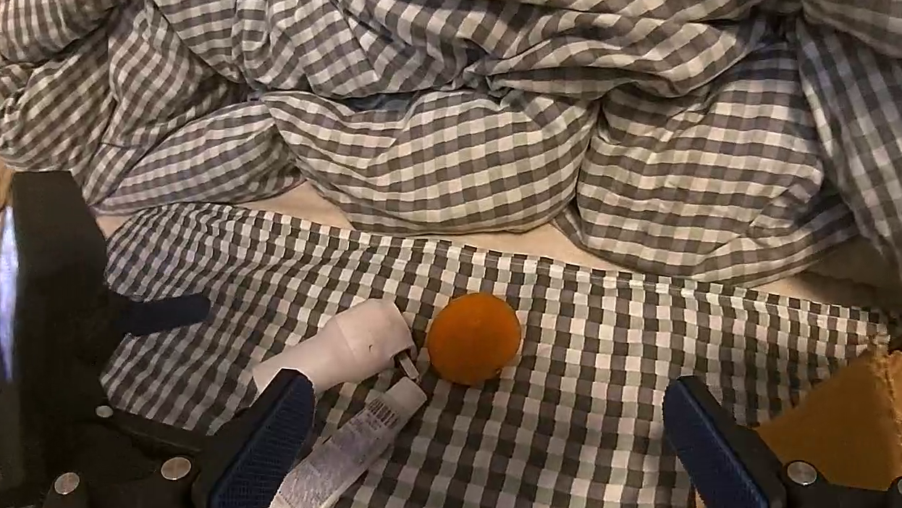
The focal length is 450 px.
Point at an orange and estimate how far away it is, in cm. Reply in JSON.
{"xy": [476, 333], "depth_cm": 24.3}
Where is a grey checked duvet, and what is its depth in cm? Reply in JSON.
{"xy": [698, 26], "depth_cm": 21.4}
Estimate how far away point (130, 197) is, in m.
0.35
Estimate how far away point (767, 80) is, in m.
0.24
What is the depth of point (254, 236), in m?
0.34
